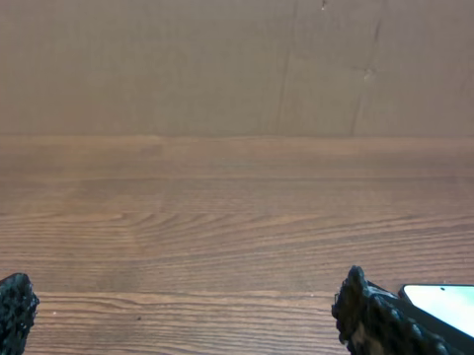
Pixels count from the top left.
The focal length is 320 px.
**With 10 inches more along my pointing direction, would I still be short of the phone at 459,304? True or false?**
False.

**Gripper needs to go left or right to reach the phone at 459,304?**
Right!

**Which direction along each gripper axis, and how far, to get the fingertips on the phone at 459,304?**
Right by 9.2 inches, down by 5.9 inches, forward by 5.1 inches.

